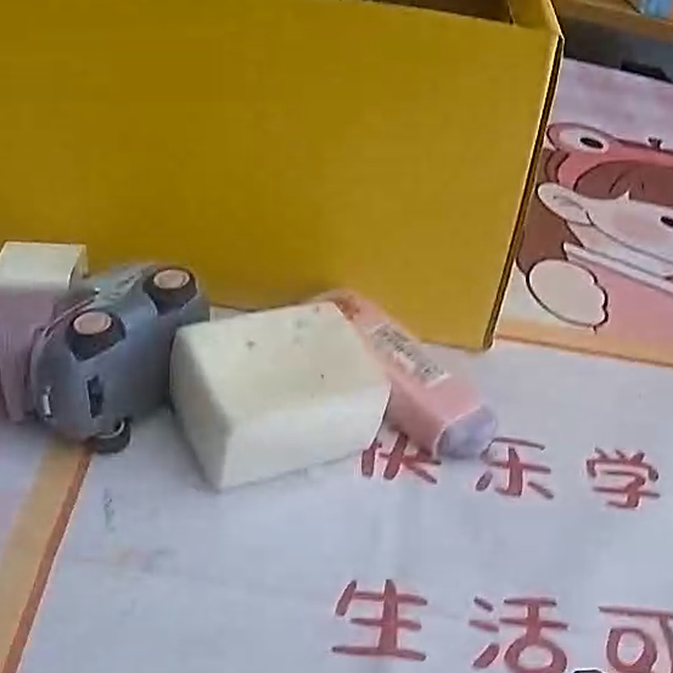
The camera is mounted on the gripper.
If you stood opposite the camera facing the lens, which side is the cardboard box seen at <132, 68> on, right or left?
right
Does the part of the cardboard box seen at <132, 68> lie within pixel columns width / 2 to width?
no
